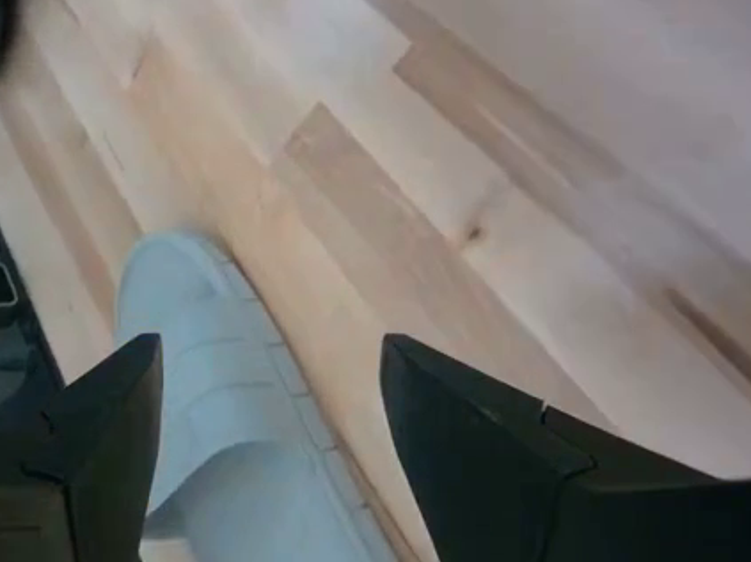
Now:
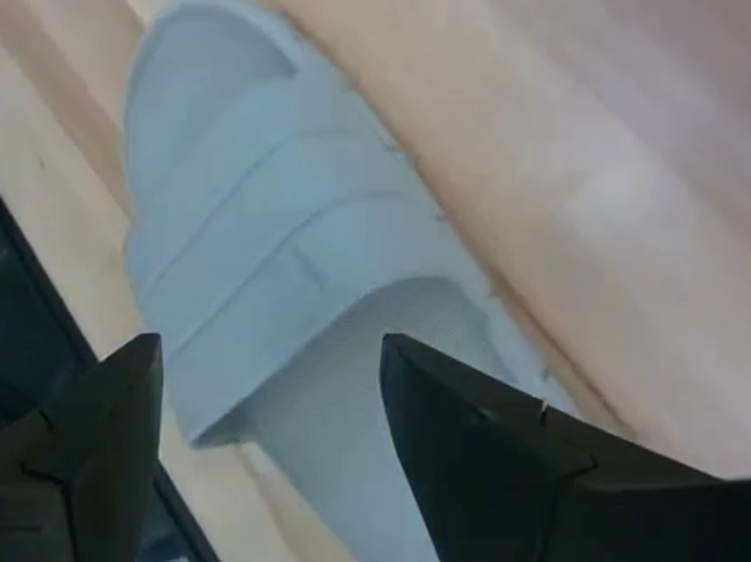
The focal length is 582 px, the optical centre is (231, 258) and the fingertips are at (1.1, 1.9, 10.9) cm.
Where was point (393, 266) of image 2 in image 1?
[249, 430]
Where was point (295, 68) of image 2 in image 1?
[215, 291]
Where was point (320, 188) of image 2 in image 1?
[209, 376]
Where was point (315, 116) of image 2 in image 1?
[219, 328]
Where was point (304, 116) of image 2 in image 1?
[213, 327]
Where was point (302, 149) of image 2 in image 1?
[207, 351]
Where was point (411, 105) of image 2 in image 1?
[291, 315]
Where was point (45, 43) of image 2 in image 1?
[80, 229]
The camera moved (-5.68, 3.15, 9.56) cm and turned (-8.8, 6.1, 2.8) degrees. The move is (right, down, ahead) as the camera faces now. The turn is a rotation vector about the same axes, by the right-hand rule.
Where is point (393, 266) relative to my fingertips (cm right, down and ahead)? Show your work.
Match in image 1: (249, 430)
Lens distortion: small
Corrected for the turn = (249, 430) rotated by (8.8, -6.1, -2.8) degrees = (193, 337)
Parallax in x = 193 − 393 = -200 px
Pixels from centre = 193 − 231 = -38 px
Depth = (focal length × move right − pixels from centre × move ahead) / parallax = (582 × (-5.68) − (-38) × 9.56) / (-200) = (-3305.76 − (-363.28)) / (-200) = -2942.48 / (-200) = 14.7 cm
Right of the camera = (x − centre x) × depth / focal length = (393 − 231) × 14.7 / 582 = 4.1 cm
Down from the camera = (y − centre y) × depth / focal length = (266 − 258) × 14.7 / 582 = 0.2 cm
From the fingertips = (right, down, depth) − fingertips = (4.1, 0.2, 14.7) − (1.1, 1.9, 10.9) = (3.0, -1.7, 3.8) cm
Between the fingers? no
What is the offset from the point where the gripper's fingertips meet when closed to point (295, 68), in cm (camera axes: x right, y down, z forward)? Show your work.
Match in image 1: (215, 291)
Lens distortion: small
Corrected for the turn = (215, 291) rotated by (8.8, -6.1, -2.8) degrees = (152, 204)
Parallax in x = 152 − 295 = -143 px
Pixels from centre = 152 − 231 = -79 px
Depth = (focal length × move right − pixels from centre × move ahead) / parallax = (582 × (-5.68) − (-79) × 9.56) / (-143) = (-3305.76 − (-755.24)) / (-143) = -2550.52 / (-143) = 17.8 cm
Right of the camera = (x − centre x) × depth / focal length = (295 − 231) × 17.8 / 582 = 2.0 cm
Down from the camera = (y − centre y) × depth / focal length = (68 − 258) × 17.8 / 582 = -5.8 cm
From the fingertips = (right, down, depth) − fingertips = (2.0, -5.8, 17.8) − (1.1, 1.9, 10.9) = (0.9, -7.7, 6.9) cm
Between the fingers? no
